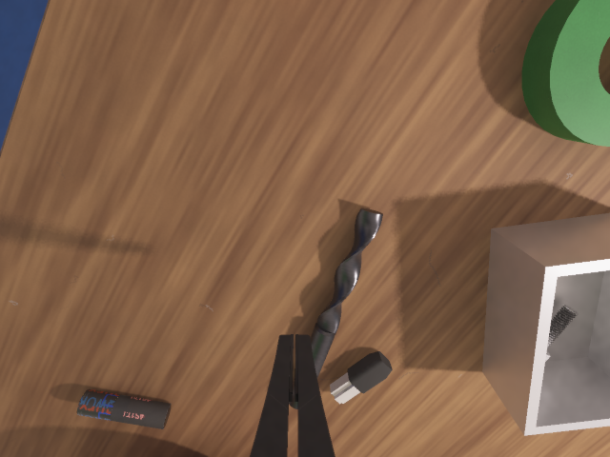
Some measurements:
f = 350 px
The distance separating the bolt at <559, 324> and the battery at <124, 408> is roughly 0.252 m.
In camera coordinates, the plug at <361, 377> has a depth of 0.203 m.
Of the tray at <527, 323> and the battery at <124, 408>, the one sitting further away is the battery.
When the point at <335, 49> and the bolt at <559, 324> are compared by camera distance, the farther is the bolt at <559, 324>.
